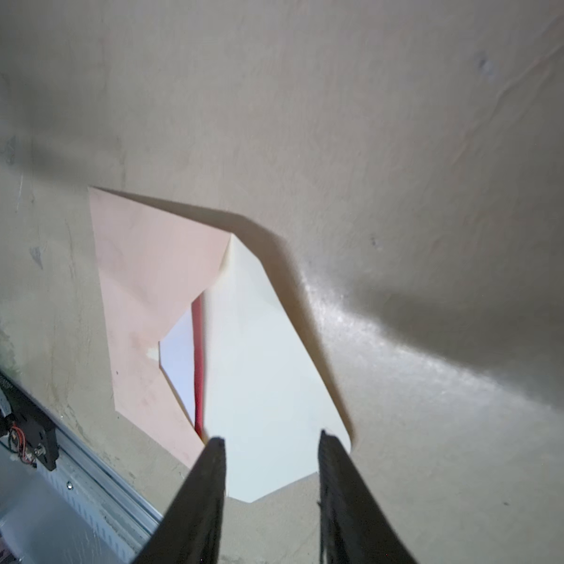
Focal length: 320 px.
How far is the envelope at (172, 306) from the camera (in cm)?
17.0
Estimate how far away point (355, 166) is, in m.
0.108
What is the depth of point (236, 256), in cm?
14.1
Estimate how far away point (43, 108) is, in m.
0.188
